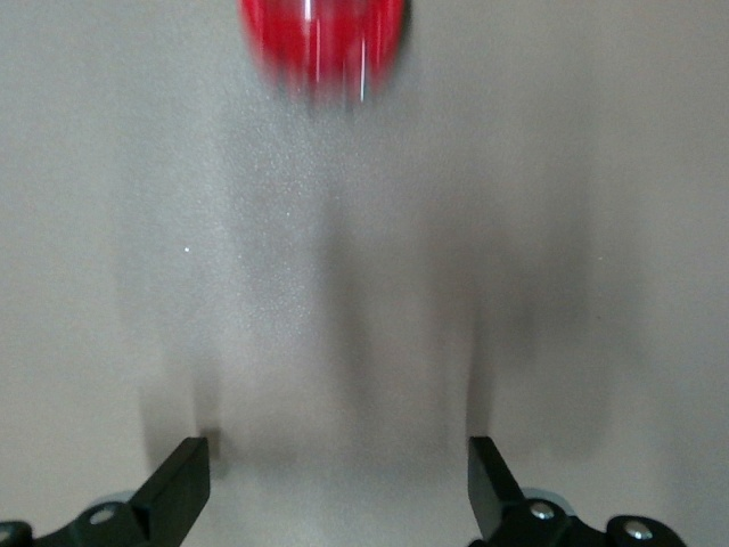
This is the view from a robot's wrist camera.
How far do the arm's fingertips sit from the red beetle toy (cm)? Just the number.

13.6

